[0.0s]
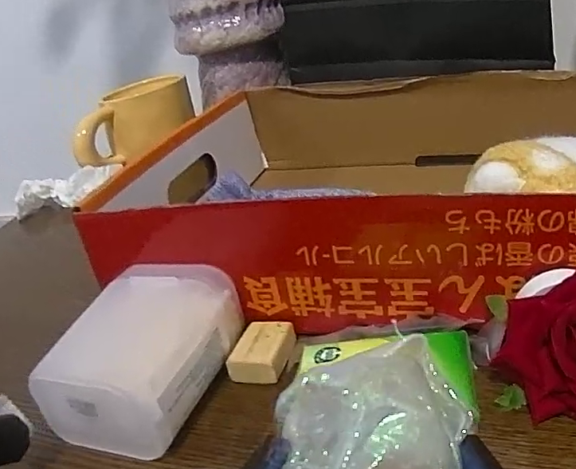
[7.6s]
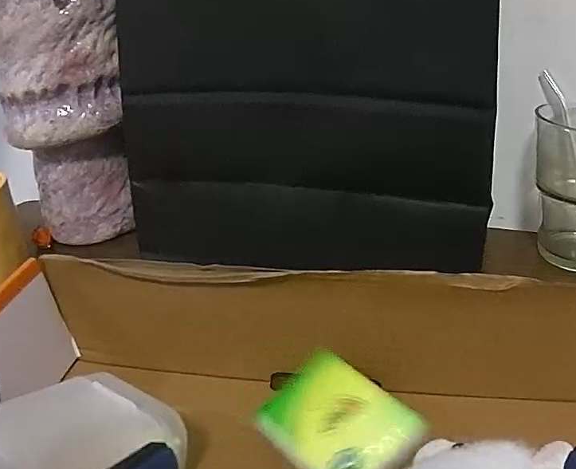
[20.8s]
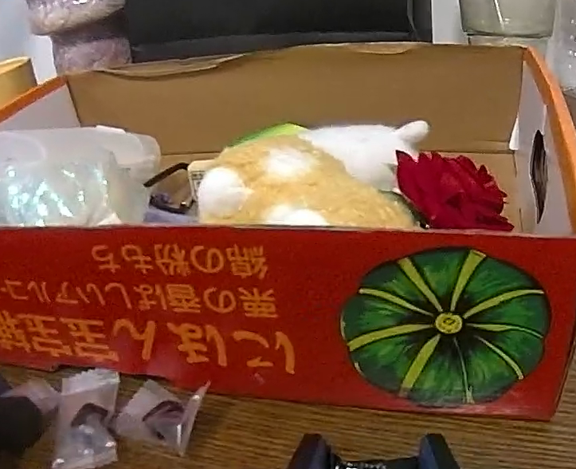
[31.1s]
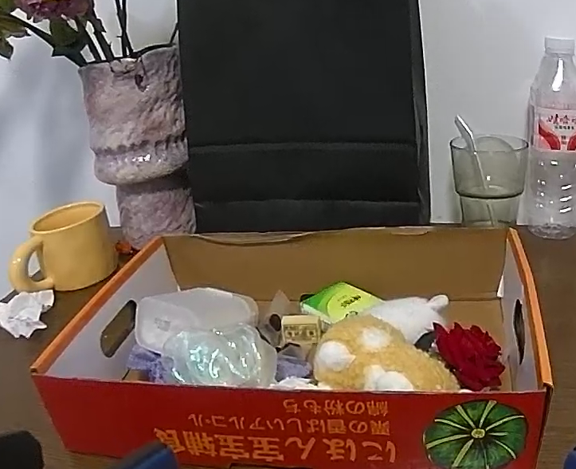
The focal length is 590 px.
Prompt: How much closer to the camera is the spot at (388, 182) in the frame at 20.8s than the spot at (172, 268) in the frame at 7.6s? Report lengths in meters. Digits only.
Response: 0.049

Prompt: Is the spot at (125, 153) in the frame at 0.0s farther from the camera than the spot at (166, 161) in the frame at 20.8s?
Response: Yep.

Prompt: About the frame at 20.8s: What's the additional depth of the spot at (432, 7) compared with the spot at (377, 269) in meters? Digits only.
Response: 0.354

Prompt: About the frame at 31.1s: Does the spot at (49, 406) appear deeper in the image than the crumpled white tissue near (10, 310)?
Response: Nope.

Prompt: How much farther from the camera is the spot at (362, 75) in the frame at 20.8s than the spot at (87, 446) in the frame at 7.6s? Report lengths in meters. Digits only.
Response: 0.143

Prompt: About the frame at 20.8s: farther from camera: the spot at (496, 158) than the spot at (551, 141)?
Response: Yep.

